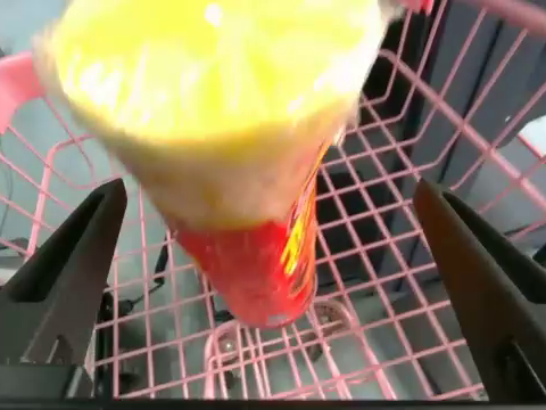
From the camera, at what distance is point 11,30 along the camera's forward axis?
1.776 metres

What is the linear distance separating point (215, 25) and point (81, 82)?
1.21 inches

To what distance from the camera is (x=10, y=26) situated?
5.908 ft

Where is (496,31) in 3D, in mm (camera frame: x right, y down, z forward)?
(211, -165, 373)

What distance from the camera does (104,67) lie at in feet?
0.242

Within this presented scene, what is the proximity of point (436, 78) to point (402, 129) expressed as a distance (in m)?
0.081

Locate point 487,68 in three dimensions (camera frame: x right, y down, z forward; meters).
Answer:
(0.221, -0.141, 0.405)

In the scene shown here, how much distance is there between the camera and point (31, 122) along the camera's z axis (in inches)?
55.59

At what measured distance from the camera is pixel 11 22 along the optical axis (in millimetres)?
1823

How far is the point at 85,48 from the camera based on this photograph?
0.249ft

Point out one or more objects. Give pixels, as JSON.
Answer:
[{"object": "yellow lid", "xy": [218, 103]}]

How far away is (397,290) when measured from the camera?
857 mm

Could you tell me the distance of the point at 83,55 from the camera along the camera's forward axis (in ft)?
0.246
